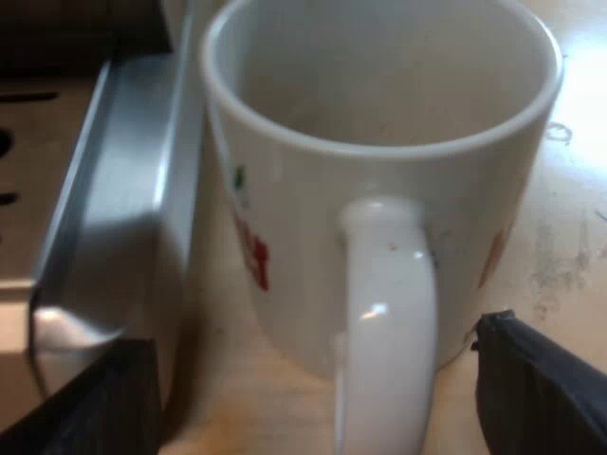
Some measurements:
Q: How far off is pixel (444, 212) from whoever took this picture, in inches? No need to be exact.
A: 5 inches, roughly.
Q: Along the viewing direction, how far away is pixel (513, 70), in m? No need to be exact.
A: Somewhere near 0.15 meters.
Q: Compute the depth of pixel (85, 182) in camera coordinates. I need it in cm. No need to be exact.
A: I'd estimate 16 centimeters.
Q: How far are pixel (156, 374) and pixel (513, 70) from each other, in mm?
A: About 112 millimeters.
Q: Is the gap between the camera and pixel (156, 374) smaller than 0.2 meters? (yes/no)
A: Yes
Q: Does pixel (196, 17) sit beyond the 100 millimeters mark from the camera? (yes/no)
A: Yes
